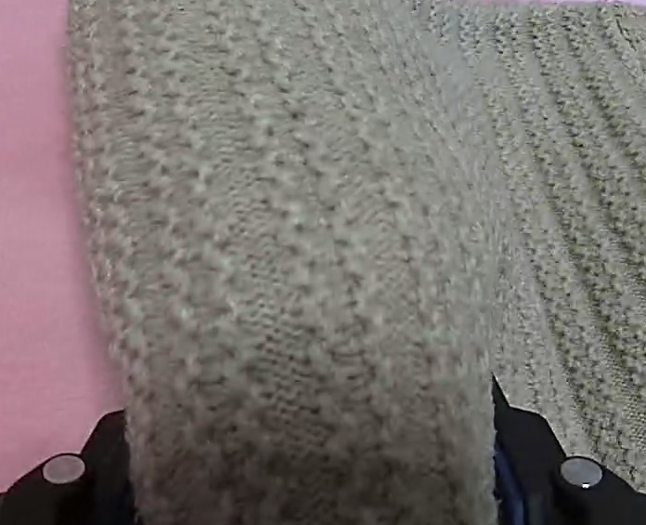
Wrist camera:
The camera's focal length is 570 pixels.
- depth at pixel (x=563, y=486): 8.1 cm
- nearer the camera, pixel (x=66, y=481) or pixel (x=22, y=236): Pixel (x=66, y=481)
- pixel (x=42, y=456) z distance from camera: 16.9 cm
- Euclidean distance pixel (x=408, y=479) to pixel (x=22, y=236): 17.3 cm
